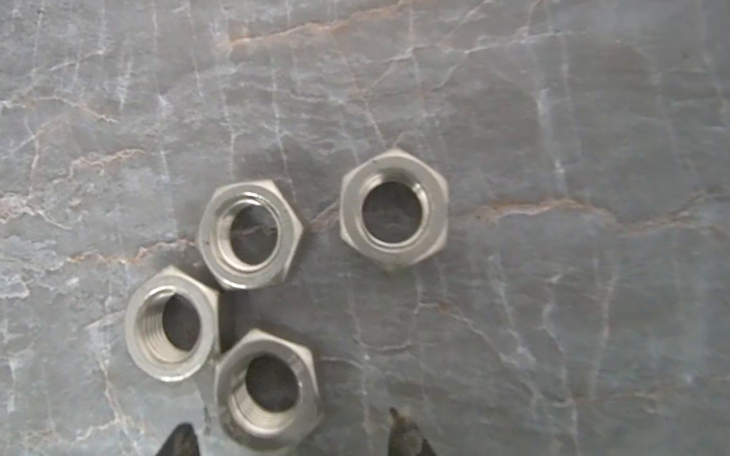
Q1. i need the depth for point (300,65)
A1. 115 mm

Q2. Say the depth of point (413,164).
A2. 101 mm

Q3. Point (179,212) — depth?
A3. 114 mm

